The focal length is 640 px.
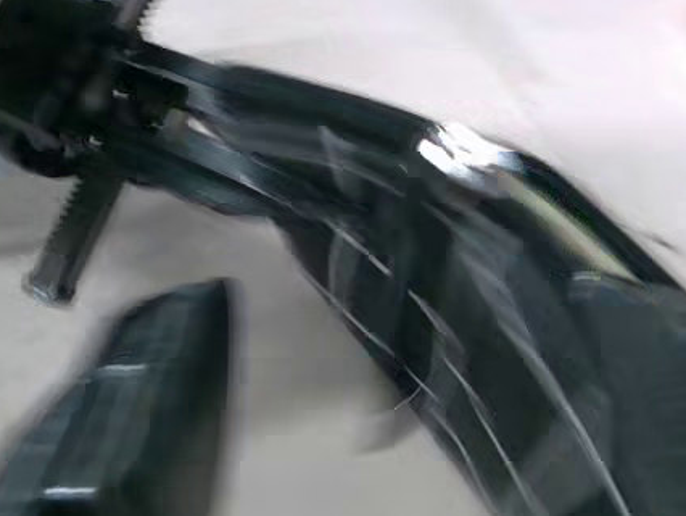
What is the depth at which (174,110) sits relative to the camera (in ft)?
0.520

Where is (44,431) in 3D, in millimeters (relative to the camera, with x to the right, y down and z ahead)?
(-29, 17, 62)

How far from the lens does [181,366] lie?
0.070 m

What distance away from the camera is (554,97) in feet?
1.057

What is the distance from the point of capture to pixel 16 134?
17.1 centimetres

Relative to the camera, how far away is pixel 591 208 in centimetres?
10.2

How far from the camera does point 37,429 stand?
6.3 cm

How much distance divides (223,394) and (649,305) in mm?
57

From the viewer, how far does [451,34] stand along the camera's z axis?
0.348 metres

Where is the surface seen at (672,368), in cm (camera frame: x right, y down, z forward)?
(3.8, 1.3, 7.3)

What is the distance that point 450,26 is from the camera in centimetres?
35.2

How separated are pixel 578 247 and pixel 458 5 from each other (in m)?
0.307

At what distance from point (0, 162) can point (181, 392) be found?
0.142 metres

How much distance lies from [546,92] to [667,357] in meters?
0.275

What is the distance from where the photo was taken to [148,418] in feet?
0.205

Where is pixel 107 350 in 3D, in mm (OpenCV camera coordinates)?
(-27, 11, 73)
